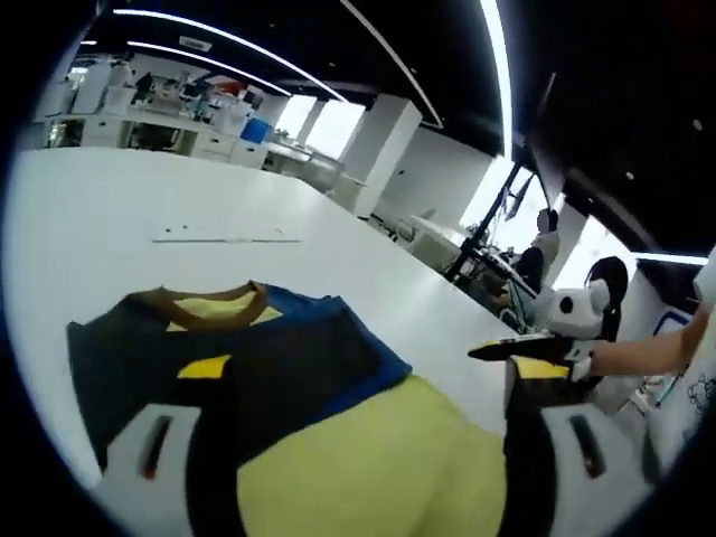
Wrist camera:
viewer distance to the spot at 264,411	144 mm.
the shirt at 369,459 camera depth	144 mm.
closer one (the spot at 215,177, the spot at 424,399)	The spot at 424,399.
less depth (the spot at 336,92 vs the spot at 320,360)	The spot at 320,360.
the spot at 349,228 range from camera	726 mm.
